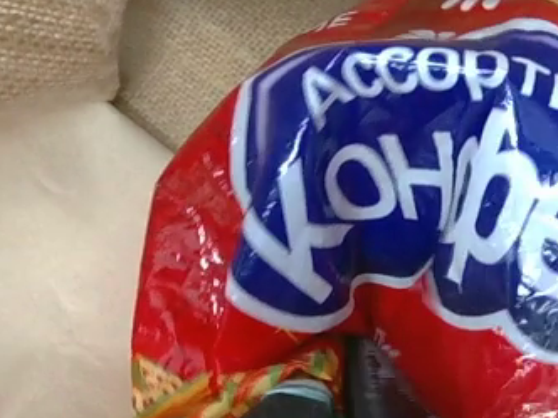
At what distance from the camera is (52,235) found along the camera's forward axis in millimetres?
268

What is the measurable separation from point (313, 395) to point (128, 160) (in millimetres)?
171

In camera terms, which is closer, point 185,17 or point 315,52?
point 315,52

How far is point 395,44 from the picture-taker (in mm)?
105

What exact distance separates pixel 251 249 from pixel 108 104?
16.9cm

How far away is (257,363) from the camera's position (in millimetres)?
109

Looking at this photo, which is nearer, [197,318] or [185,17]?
[197,318]

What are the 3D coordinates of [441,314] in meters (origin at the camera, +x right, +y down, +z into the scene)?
(0.026, 0.017, 0.104)

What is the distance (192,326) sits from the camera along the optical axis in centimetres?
11.3

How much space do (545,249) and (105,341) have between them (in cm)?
20.4

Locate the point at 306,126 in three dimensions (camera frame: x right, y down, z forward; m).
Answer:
(0.004, -0.013, 0.105)

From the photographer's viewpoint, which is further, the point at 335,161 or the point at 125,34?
the point at 125,34

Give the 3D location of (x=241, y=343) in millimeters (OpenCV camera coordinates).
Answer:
(-6, 22, 108)

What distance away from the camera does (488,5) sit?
0.384 ft

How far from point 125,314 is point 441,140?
18.8cm

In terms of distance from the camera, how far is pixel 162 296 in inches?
4.64

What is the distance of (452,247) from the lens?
104 mm

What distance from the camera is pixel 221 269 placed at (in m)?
0.109

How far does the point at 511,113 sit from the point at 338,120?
2.7 cm

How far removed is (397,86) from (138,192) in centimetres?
17.1

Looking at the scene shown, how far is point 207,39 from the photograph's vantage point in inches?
9.81
